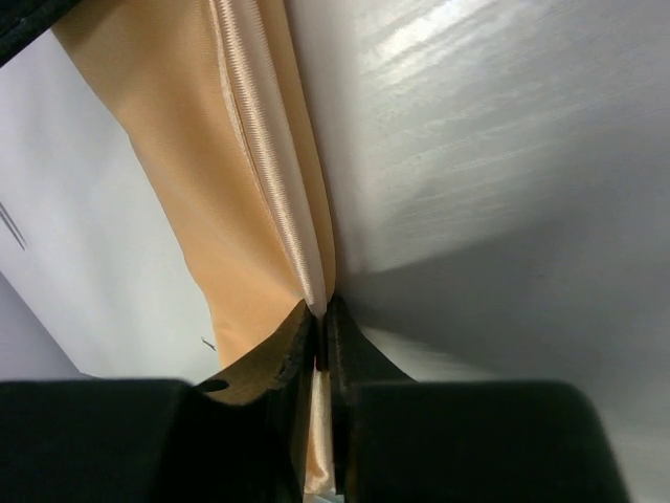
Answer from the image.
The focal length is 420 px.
Report the depth value at pixel <274, 223>. I need it in m. -> 0.129
Need to know if pixel <144, 134> is further from the camera than pixel <583, 122>. -> Yes
From where the camera stands, is pixel <536, 239> or pixel <329, 177> closer? -> pixel <536, 239>
Distance to pixel <210, 176> exceeds distance to pixel <432, 158> by how much in m? -> 0.044
Could you work out the distance between pixel <274, 223> and pixel <210, 176> in m? -> 0.032
